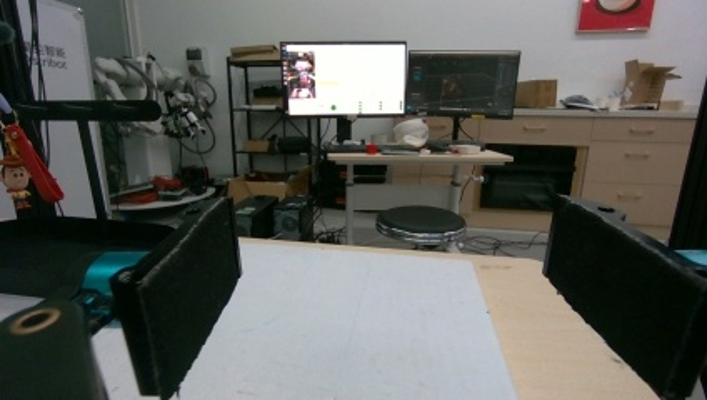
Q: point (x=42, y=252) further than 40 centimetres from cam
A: Yes
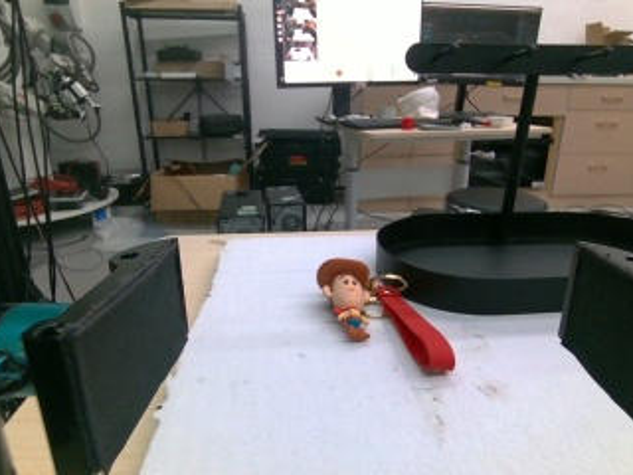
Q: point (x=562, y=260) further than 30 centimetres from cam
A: Yes
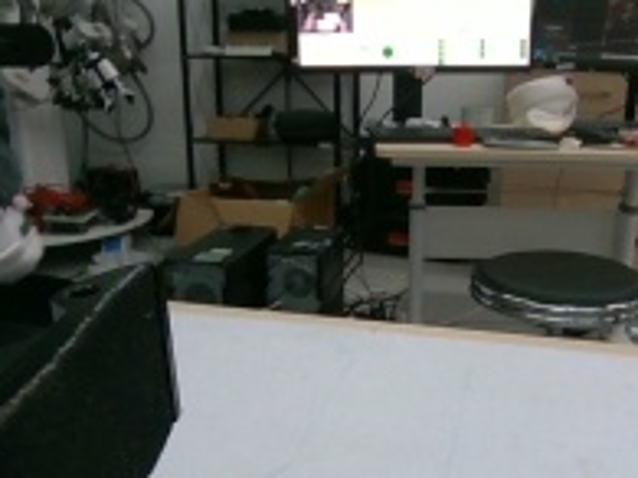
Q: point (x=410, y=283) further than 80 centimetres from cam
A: Yes
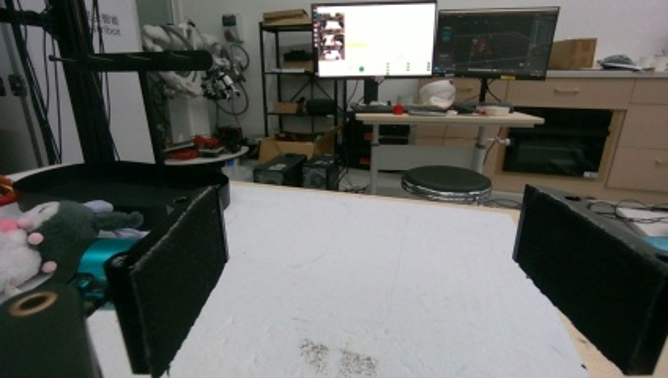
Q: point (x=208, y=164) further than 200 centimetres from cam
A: Yes
